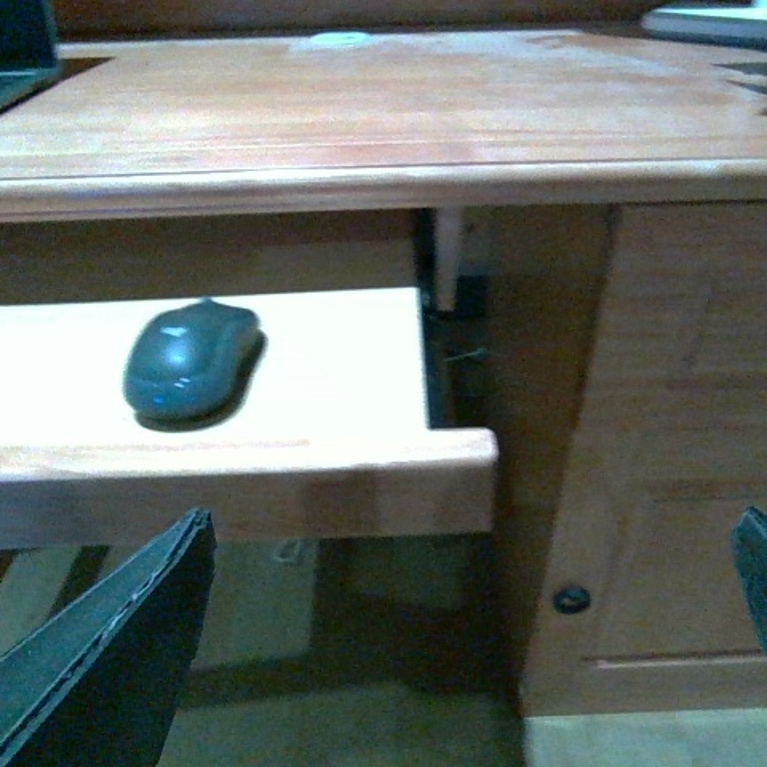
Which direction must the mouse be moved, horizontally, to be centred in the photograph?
right

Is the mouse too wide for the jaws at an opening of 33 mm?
yes

